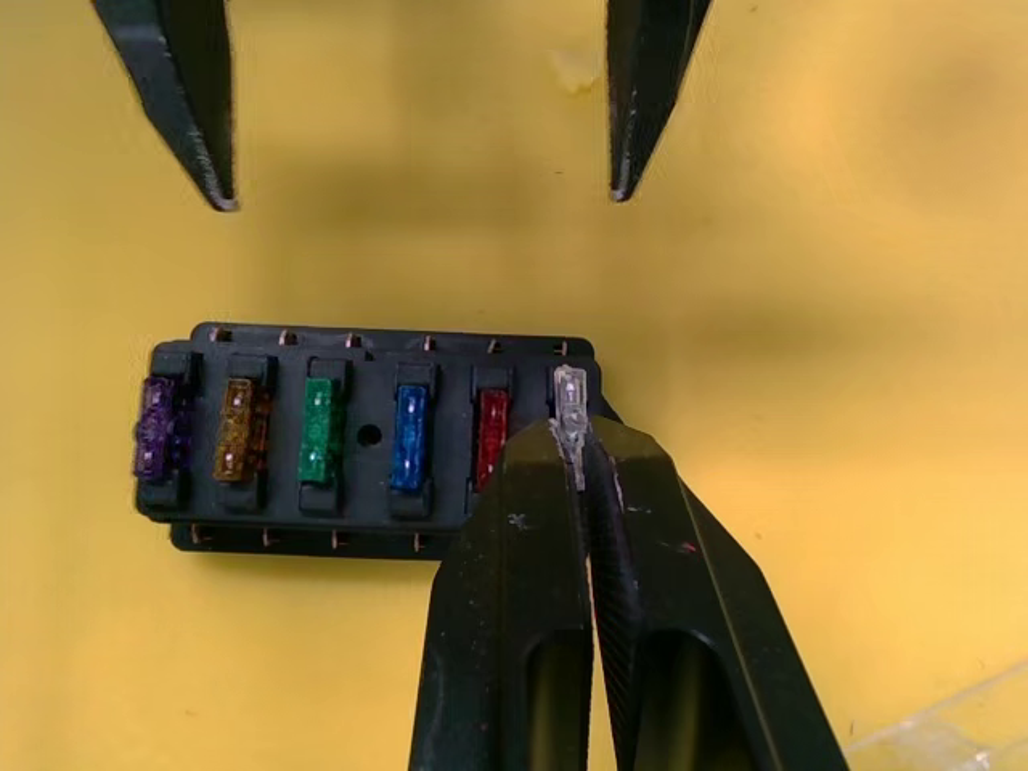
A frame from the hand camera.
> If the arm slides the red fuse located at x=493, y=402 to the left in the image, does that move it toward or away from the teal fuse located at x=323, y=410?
Toward
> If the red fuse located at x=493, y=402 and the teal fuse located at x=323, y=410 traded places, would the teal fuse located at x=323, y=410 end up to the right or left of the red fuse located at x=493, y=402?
Right
